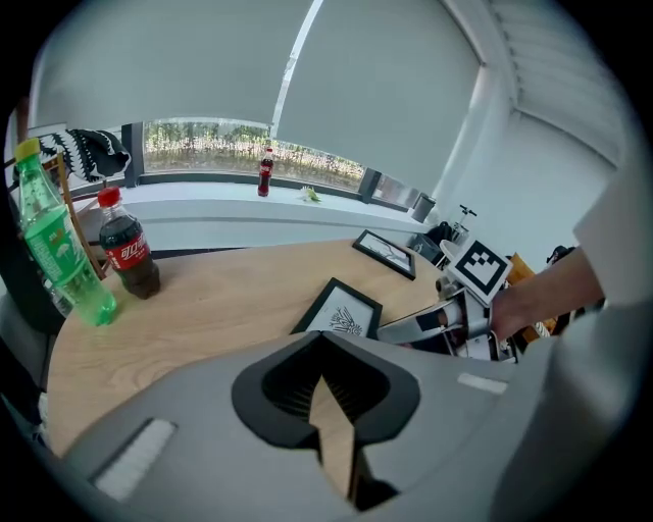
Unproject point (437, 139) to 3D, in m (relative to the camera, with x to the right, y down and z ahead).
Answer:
(1.051, -1.113, 1.015)

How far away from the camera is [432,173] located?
1282 millimetres

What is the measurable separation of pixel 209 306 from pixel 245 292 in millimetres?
59

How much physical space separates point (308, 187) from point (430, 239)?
57.32 inches

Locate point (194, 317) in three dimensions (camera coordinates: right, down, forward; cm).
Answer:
(-17.9, 8.2, 16.9)

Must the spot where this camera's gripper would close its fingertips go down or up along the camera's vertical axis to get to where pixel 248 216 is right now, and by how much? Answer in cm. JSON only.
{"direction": "up", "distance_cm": 27.0}

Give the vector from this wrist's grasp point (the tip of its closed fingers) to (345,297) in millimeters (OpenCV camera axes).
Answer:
(31, 16, 163)

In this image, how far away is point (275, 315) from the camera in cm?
21.7

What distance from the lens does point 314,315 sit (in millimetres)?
227

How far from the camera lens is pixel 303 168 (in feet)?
3.324

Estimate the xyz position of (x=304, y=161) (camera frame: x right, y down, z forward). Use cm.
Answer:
(-13.4, -69.0, 98.0)

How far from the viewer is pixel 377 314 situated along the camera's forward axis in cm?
25.9

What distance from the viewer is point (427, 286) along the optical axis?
39.8 cm

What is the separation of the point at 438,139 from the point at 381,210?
0.930 meters

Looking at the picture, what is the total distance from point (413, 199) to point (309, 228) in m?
1.520

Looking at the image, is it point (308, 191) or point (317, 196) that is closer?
point (308, 191)

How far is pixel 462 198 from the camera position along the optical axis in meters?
1.436

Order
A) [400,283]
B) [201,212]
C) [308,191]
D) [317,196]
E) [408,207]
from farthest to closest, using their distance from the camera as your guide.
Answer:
[408,207]
[317,196]
[308,191]
[201,212]
[400,283]

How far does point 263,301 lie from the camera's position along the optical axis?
229mm

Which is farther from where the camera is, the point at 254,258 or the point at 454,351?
the point at 254,258

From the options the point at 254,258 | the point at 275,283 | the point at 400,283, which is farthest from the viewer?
the point at 400,283

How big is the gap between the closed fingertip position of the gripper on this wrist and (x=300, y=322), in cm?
11.6

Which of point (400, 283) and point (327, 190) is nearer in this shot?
point (400, 283)

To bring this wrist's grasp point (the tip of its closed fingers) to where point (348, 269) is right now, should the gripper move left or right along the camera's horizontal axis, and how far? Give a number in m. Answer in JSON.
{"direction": "right", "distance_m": 0.050}

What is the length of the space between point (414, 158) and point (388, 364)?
158.2cm

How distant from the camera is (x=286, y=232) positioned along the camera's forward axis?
897mm

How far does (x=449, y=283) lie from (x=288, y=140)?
0.951 metres
